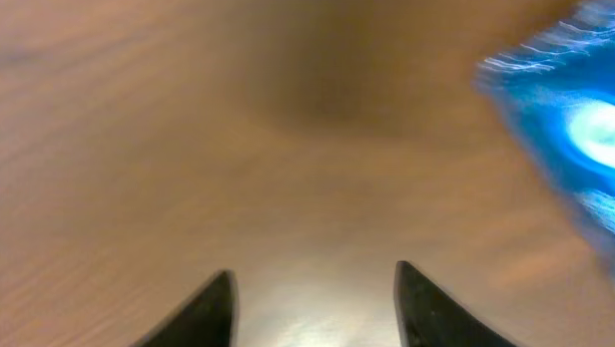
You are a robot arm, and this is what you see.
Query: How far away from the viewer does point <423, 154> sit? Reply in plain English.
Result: The depth at point <423, 154> is 16.8 centimetres.
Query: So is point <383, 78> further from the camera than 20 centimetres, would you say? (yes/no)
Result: no
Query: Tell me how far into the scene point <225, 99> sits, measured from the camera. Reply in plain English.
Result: Point <225, 99> sits 18.2 centimetres from the camera.
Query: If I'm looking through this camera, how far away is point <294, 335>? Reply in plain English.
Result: Point <294, 335> has a depth from the camera of 18.0 centimetres.
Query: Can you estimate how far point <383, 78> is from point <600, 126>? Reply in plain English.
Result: The real-world distance between point <600, 126> and point <383, 78> is approximately 10.5 centimetres.
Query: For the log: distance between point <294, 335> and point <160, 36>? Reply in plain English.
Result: The Euclidean distance from point <294, 335> to point <160, 36> measures 18.5 centimetres.
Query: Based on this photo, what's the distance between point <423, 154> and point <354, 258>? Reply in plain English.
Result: The vector from point <423, 154> to point <354, 258> has a length of 6.6 centimetres.
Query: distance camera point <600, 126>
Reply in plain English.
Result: Point <600, 126> is at a depth of 15.4 centimetres.
